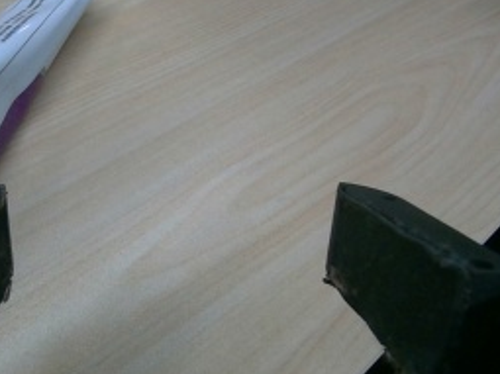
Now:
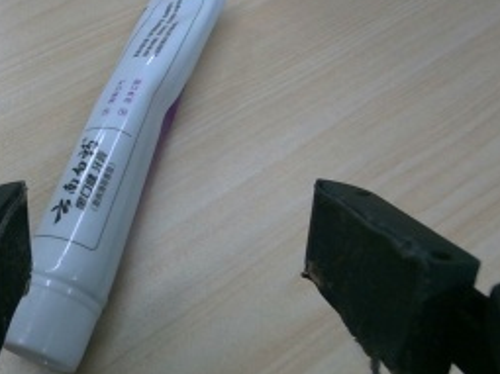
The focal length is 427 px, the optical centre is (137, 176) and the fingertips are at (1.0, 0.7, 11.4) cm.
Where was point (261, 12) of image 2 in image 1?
[136, 11]
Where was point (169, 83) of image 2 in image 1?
[16, 69]
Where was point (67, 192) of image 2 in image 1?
out of view
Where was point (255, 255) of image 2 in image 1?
[94, 245]
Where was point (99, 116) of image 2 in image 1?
out of view
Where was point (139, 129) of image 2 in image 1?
out of view
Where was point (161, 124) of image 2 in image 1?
[7, 111]
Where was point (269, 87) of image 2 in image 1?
[133, 81]
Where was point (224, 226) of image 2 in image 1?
[65, 216]
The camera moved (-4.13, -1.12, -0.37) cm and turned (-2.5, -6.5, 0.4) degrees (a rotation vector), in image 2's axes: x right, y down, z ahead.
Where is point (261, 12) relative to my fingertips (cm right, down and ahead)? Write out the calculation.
Match in image 1: (136, 11)
Lens distortion: small
Corrected for the turn = (136, 11) rotated by (2.5, 6.5, -0.4) degrees = (184, -12)
Shift in x = 184 − 261 = -77 px
Pixels from centre = 184 − 137 = 47 px
Depth = (focal length × move right − pixels from centre × move ahead) / shift = (427 × (-4.13) − 47 × (-0.37)) / (-77) = (-1763.51 − (-17.39)) / (-77) = -1746.12 / (-77) = 22.7 cm
Right of the camera = (x − centre x) × depth / focal length = (261 − 137) × 22.7 / 427 = 6.6 cm
Down from the camera = (y − centre y) × depth / focal length = (12 − 176) × 22.7 / 427 = -8.7 cm
Offset = (right, down, depth) − fingertips = (6.6, -8.7, 22.7) − (1.0, 0.7, 11.4) = (5.6, -9.4, 11.3) cm
Between the fingers? no
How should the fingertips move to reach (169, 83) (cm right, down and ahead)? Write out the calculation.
Match in image 1: (16, 69)
Lens distortion: small
Corrected for the turn = (16, 69) rotated by (2.5, 6.5, -0.4) degrees = (65, 53)
Shift in x = 65 − 169 = -104 px
Pixels from centre = 65 − 137 = -72 px
Depth = (focal length × move right − pixels from centre × move ahead) / shift = (427 × (-4.13) − (-72) × (-0.37)) / (-104) = (-1763.51 − 26.64) / (-104) = -1790.15 / (-104) = 17.2 cm
Right of the camera = (x − centre x) × depth / focal length = (169 − 137) × 17.2 / 427 = 1.3 cm
Down from the camera = (y − centre y) × depth / focal length = (83 − 176) × 17.2 / 427 = -3.7 cm
Offset = (right, down, depth) − fingertips = (1.3, -3.7, 17.2) − (1.0, 0.7, 11.4) = (0.3, -4.4, 5.8) cm
Between the fingers? no
